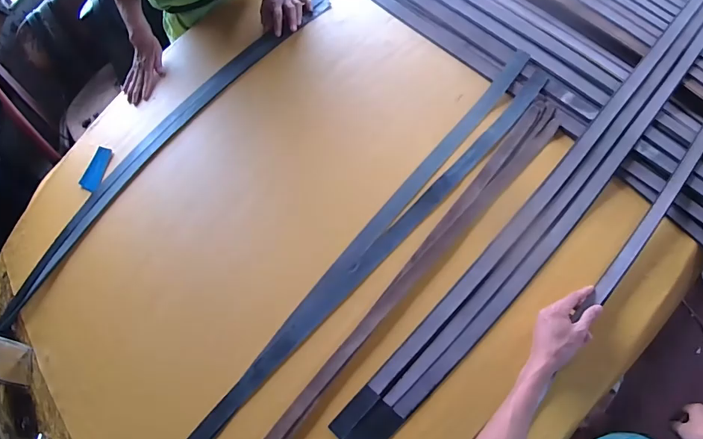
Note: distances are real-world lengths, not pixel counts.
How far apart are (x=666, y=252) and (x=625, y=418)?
2.522 ft

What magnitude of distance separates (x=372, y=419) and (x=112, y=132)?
0.855 m

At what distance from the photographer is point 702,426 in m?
0.482

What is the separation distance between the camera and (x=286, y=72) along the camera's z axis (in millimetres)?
919

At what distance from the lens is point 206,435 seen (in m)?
0.703

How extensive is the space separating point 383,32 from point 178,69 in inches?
20.71

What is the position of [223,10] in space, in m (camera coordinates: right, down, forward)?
(-0.359, -0.495, 1.057)

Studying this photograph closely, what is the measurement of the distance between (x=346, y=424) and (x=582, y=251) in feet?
1.481

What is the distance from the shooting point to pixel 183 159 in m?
0.925

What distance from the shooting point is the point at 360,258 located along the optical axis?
73.2 centimetres

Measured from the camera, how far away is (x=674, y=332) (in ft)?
3.763

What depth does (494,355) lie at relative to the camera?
2.045 feet

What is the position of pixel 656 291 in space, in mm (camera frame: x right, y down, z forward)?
(438, 123, 566)

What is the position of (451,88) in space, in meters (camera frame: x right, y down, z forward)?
(0.177, -0.237, 0.794)

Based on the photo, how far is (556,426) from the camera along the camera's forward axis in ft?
1.833

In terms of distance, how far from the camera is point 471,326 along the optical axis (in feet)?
2.116
